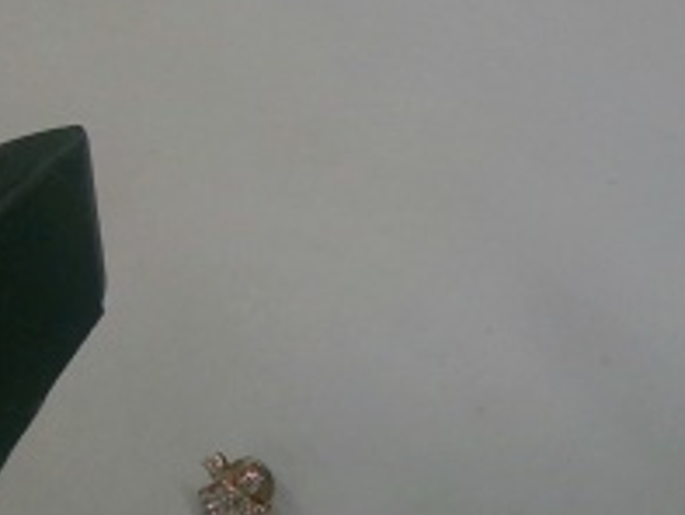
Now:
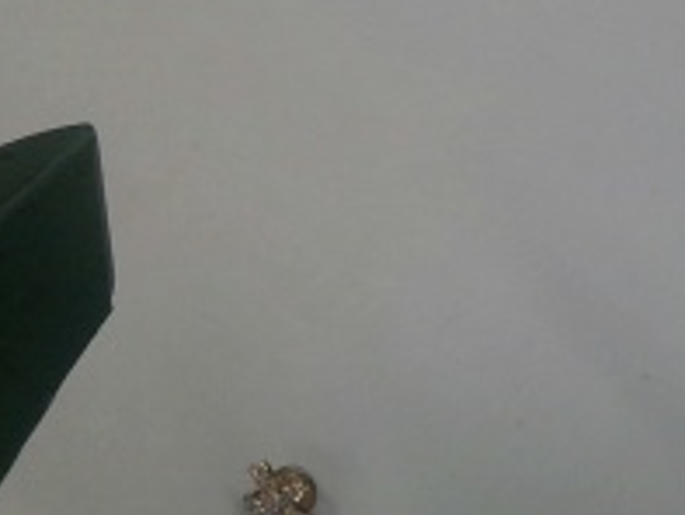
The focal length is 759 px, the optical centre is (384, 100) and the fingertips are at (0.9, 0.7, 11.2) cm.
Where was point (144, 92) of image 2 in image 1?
[104, 102]
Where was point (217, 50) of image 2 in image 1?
[176, 60]
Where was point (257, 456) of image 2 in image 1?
[212, 449]
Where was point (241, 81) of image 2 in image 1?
[201, 89]
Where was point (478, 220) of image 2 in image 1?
[444, 222]
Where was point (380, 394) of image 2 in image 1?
[341, 389]
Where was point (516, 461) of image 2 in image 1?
[483, 454]
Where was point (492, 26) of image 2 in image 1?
[451, 32]
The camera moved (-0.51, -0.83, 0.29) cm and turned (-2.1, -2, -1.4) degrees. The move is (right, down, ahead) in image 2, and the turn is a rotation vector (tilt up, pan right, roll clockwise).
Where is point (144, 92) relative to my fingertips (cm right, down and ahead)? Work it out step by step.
Same point in image 1: (104, 102)
Lens distortion: small
With the camera's turn undone = (104, 102) rotated by (2.1, 2, 1.4) degrees = (134, 68)
Shift in y = 68 - 92 = -24 px
Pixels from centre = 68 - 100 = -32 px
Depth = (focal length * move down - pixels from centre * move ahead) / shift = (759 * (-0.83) - (-32) * 0.29) / (-24) = (-629.97 - (-9.28)) / (-24) = -620.69 / (-24) = 25.9 cm
Right of the camera = (x - centre x) * depth / focal length = (144 - 384) * 25.9 / 759 = -8.2 cm
Down from the camera = (y - centre y) * depth / focal length = (92 - 100) * 25.9 / 759 = -0.3 cm
From the fingertips = (right, down, depth) - fingertips = (-8.2, -0.3, 25.9) - (0.9, 0.7, 11.2) = (-9.1, -1.0, 14.7) cm
Between the fingers? no
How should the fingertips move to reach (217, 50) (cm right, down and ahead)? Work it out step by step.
Same point in image 1: (176, 60)
Lens distortion: small
With the camera's turn undone = (176, 60) rotated by (2.1, 2, 1.4) degrees = (205, 28)
Shift in y = 28 - 50 = -22 px
Pixels from centre = 28 - 100 = -72 px
Depth = (focal length * move down - pixels from centre * move ahead) / shift = (759 * (-0.83) - (-72) * 0.29) / (-22) = (-629.97 - (-20.88)) / (-22) = -609.09 / (-22) = 27.7 cm
Right of the camera = (x - centre x) * depth / focal length = (217 - 384) * 27.7 / 759 = -6.1 cm
Down from the camera = (y - centre y) * depth / focal length = (50 - 100) * 27.7 / 759 = -1.8 cm
From the fingertips = (right, down, depth) - fingertips = (-6.1, -1.8, 27.7) - (0.9, 0.7, 11.2) = (-7.0, -2.5, 16.5) cm
Between the fingers? no
